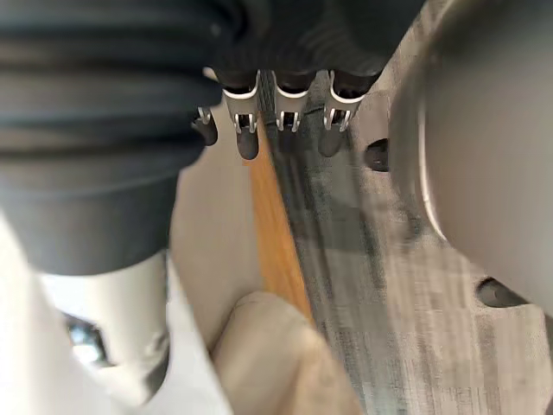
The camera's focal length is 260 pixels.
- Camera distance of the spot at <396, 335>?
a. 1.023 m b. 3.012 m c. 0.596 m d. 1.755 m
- c
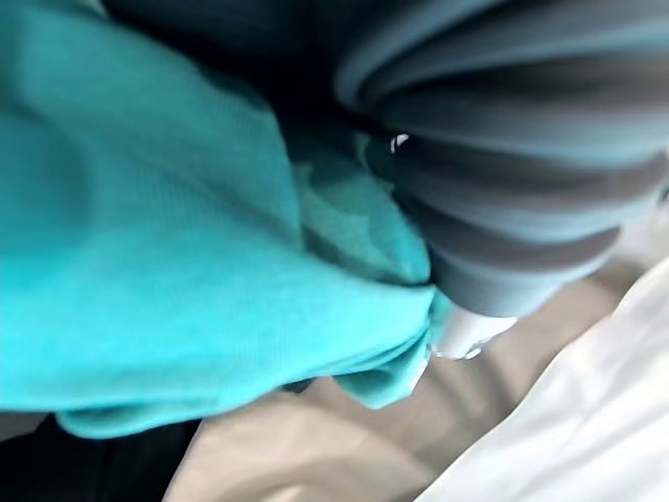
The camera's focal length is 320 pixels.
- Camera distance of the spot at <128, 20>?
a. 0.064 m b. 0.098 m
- a
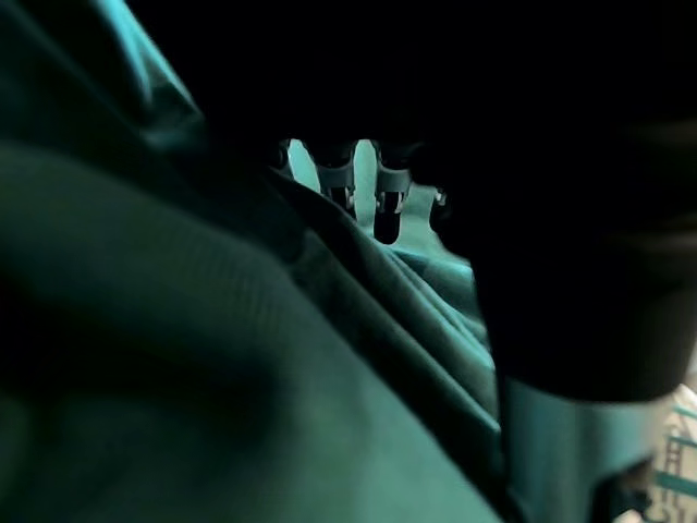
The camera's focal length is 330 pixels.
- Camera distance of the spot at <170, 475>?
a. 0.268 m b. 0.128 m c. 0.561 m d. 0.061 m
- d
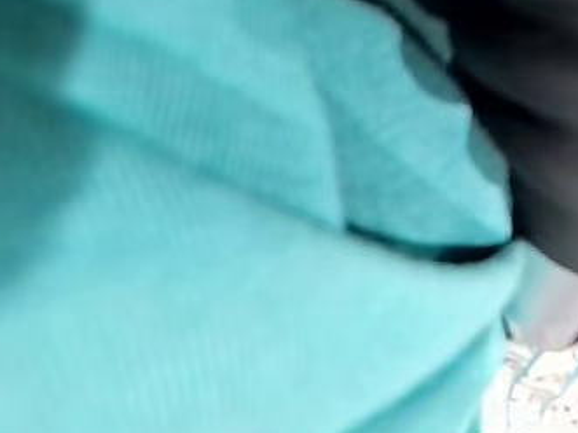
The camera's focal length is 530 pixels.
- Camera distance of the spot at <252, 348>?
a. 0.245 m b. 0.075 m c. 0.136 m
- b
